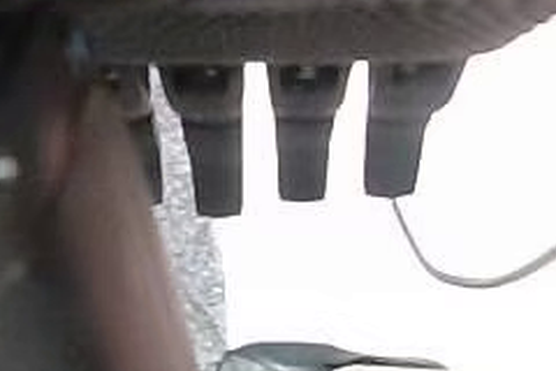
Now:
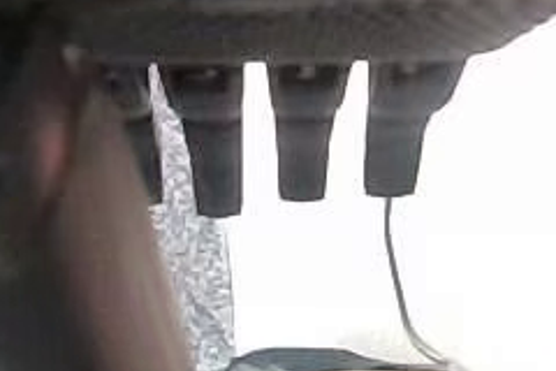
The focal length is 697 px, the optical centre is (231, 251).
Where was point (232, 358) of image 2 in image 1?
[225, 351]
